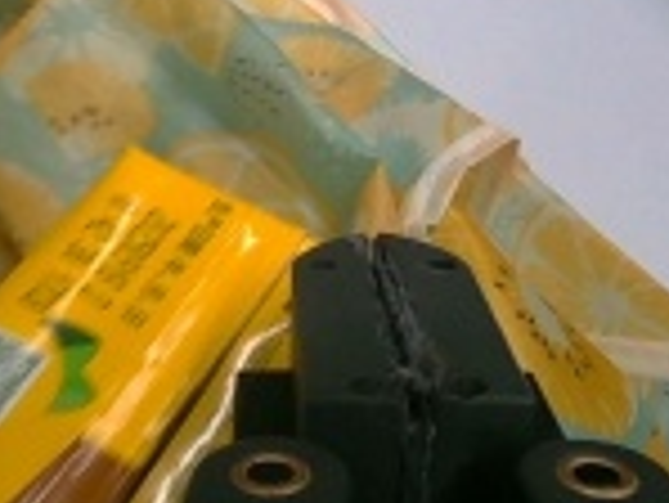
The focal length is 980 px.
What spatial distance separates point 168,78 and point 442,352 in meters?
0.13

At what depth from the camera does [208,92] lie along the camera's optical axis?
20.2 cm

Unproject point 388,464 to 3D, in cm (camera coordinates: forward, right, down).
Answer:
(8.2, 0.4, 1.8)

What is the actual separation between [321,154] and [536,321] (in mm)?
56

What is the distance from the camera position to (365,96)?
19.7 cm

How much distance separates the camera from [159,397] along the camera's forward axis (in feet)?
0.39

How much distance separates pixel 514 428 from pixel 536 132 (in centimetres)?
21.4

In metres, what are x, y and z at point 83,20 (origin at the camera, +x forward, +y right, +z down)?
(0.209, -0.055, -0.050)

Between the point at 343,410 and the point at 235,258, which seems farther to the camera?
the point at 235,258

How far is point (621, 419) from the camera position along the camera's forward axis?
159 mm

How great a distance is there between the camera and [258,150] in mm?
197

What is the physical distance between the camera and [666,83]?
0.994ft

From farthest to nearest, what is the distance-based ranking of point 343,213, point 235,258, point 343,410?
1. point 343,213
2. point 235,258
3. point 343,410

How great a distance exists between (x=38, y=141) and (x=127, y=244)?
79mm

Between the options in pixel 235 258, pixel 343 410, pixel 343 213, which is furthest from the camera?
pixel 343 213

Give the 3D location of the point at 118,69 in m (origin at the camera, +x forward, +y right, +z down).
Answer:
(0.206, -0.046, -0.039)

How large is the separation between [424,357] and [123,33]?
14.1 cm

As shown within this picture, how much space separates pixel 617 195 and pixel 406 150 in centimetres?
11.3

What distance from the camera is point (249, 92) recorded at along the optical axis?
197 millimetres

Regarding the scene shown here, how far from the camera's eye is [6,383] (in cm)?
12.4

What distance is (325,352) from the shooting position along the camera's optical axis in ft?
0.29
